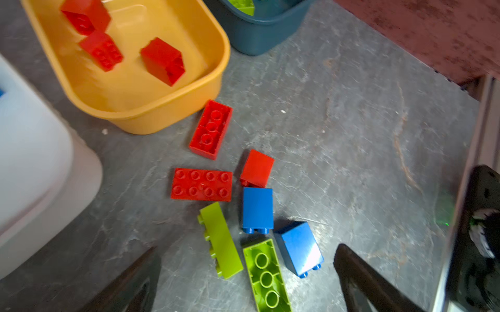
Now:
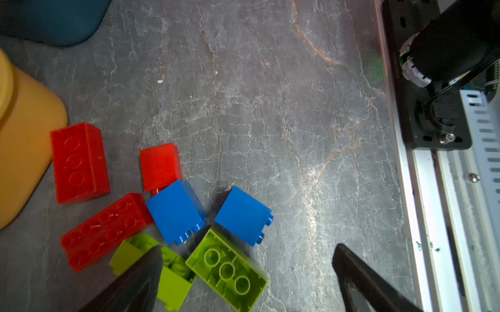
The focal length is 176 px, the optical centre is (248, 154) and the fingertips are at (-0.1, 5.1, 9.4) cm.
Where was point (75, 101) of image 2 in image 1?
[224, 87]
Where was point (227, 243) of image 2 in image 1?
[278, 259]
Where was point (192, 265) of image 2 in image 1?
[246, 254]
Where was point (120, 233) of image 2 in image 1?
[214, 194]
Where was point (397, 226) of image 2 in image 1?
out of view
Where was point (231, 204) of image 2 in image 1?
[297, 234]
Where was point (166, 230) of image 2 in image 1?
[247, 217]
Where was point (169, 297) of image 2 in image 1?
[224, 264]
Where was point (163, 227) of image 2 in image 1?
[246, 213]
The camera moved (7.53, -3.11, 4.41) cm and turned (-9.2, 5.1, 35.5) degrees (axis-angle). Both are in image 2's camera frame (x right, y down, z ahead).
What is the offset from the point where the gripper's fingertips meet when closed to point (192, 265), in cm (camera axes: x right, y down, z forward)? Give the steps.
Match in image 1: (246, 254)
Lens distortion: small
Without the rotation = (246, 254) rotated by (9.2, -5.1, -35.5) degrees = (278, 209)
Parallax in x = 278 - 192 = 86 px
Pixels from centre = 278 - 248 = 30 px
Depth = (focal length * move right - pixels from centre * move ahead) / parallax = (176 * 7.53 - 30 * 4.41) / 86 = (1325.28 - 132.3) / 86 = 1192.98 / 86 = 13.9 cm
Right of the camera: about -4.5 cm
Down from the camera: about 8.1 cm
Offset = (right, down, depth) - fingertips = (-4.5, 8.1, 13.9) - (-0.1, 5.1, 9.4) = (-4.4, 3.0, 4.5) cm
Would the fingertips close on that exact spot? no
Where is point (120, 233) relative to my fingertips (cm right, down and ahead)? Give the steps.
Match in image 1: (214, 194)
Lens distortion: small
Without the rotation = (214, 194) rotated by (9.2, -5.1, -35.5) degrees = (221, 184)
Parallax in x = 221 - 120 = 101 px
Pixels from centre = 221 - 248 = -27 px
Depth = (focal length * move right - pixels from centre * move ahead) / parallax = (176 * 7.53 - (-27) * 4.41) / 101 = (1325.28 - (-119.07)) / 101 = 1444.35 / 101 = 14.3 cm
Right of the camera: about -10.4 cm
Down from the camera: about 6.0 cm
Offset = (right, down, depth) - fingertips = (-10.4, 6.0, 14.3) - (-0.1, 5.1, 9.4) = (-10.3, 0.9, 4.9) cm
Would the fingertips close on that exact spot? no
